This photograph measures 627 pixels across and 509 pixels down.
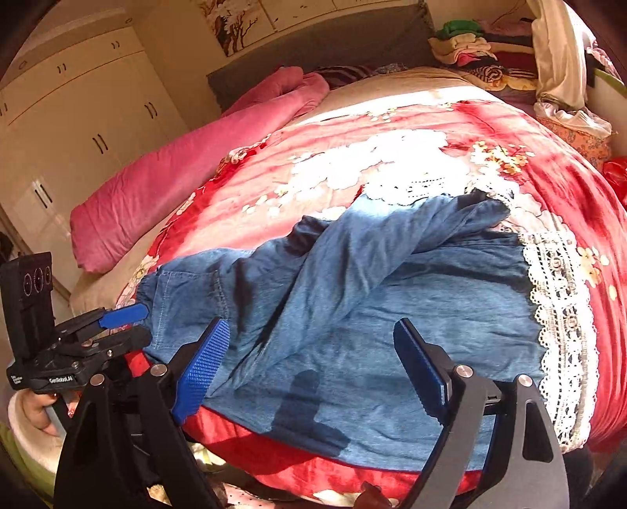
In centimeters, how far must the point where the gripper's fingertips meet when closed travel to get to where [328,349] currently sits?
6.0

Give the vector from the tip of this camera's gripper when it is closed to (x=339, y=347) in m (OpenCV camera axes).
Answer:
(0.021, 0.032, 0.045)

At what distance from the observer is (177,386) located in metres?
0.07

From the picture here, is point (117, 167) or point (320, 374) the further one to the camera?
point (117, 167)

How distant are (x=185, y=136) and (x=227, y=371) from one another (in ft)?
2.62

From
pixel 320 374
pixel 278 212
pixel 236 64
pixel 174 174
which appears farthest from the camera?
pixel 236 64

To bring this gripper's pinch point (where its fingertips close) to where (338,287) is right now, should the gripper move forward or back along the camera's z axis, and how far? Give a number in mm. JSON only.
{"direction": "forward", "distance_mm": 59}

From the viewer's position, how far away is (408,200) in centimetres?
26.6

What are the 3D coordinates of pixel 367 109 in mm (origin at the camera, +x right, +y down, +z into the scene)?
(174, -457, 623)

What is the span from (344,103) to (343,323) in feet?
3.10

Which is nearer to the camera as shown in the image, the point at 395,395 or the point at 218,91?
the point at 395,395

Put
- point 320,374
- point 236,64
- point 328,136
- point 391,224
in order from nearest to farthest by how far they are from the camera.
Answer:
point 320,374, point 391,224, point 328,136, point 236,64

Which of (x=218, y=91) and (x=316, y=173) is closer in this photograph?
(x=316, y=173)

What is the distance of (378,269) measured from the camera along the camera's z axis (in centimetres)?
18.6

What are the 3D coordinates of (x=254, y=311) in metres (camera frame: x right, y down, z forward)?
(-0.050, 0.047, 0.204)

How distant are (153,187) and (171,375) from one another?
2.415 feet

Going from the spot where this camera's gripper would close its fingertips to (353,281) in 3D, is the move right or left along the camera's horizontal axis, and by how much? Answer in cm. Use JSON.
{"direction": "right", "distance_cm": 3.2}

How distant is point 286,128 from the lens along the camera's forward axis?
2.120 feet

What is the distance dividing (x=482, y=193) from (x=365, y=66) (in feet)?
5.72

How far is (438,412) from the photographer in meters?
0.06

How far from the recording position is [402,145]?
1.188 ft

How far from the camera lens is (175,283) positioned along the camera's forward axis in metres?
0.26

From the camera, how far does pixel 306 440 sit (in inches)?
5.27

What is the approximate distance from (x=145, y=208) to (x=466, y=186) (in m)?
0.79

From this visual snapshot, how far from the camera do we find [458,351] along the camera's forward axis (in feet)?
0.44

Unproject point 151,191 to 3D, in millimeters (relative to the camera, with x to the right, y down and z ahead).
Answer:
(-490, -204, 601)

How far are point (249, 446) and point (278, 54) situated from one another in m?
2.37
